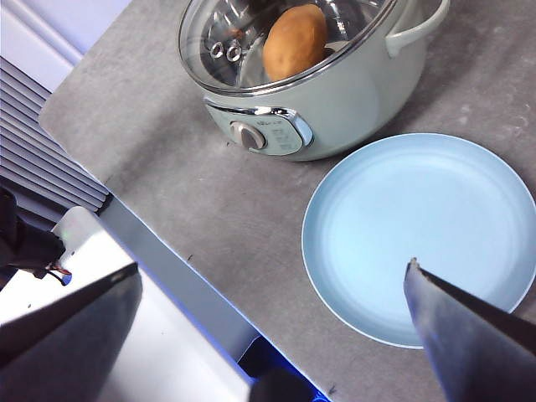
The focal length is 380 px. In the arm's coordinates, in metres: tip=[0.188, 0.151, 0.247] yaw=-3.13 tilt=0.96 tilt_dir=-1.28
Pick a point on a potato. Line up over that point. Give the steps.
Potato: pixel (296, 38)
Going straight down, the gripper lands at: (372, 363)
Error right in the picture ≈ -0.023 m
Error up in the picture ≈ 0.292 m
Picture right, in the arm's axes = (cos(yaw), sin(yaw)) = (cos(-3.13), sin(-3.13)) = (-1.000, -0.012)
Picture up, in the arm's axes = (-sin(yaw), cos(yaw)) = (0.012, -1.000)
Move = error right × picture right + error up × picture up = -0.023 × (-1.000, -0.012) + 0.292 × (0.012, -1.000) = (0.027, -0.292) m
Target = tip + move = (0.188, 0.151) + (0.027, -0.292) = (0.215, -0.141) m
Length of the move = √(0.027² + (-0.292)²) = 0.293 m
Lined up already (within 0.02 m)? 0.293 ≥ 0.02, so no
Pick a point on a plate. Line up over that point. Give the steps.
Plate: pixel (430, 197)
Going straight down, the gripper lands at: (372, 363)
Error right in the picture ≈ 0.075 m
Error up in the picture ≈ 0.140 m
Picture right, in the arm's axes = (cos(yaw), sin(yaw)) = (cos(-3.13), sin(-3.13)) = (-1.000, -0.012)
Picture up, in the arm's axes = (-sin(yaw), cos(yaw)) = (0.012, -1.000)
Move = error right × picture right + error up × picture up = 0.075 × (-1.000, -0.012) + 0.140 × (0.012, -1.000) = (-0.073, -0.141) m
Target = tip + move = (0.188, 0.151) + (-0.073, -0.141) = (0.115, 0.010) m
Length of the move = √((-0.073)² + (-0.141)²) = 0.159 m
Lined up already (within 0.02 m)? 0.159 ≥ 0.02, so no
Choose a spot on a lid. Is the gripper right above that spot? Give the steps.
Lid: pixel (224, 33)
Going straight down, the gripper lands at: (372, 363)
Error right in the picture ≈ -0.112 m
Error up in the picture ≈ 0.348 m
Picture right, in the arm's axes = (cos(yaw), sin(yaw)) = (cos(-3.13), sin(-3.13)) = (-1.000, -0.012)
Picture up, in the arm's axes = (-sin(yaw), cos(yaw)) = (0.012, -1.000)
Move = error right × picture right + error up × picture up = -0.112 × (-1.000, -0.012) + 0.348 × (0.012, -1.000) = (0.116, -0.347) m
Target = tip + move = (0.188, 0.151) + (0.116, -0.347) = (0.304, -0.196) m
Length of the move = √(0.116² + (-0.347)²) = 0.366 m
Lined up (within 0.02 m)? 0.366 ≥ 0.02, so no
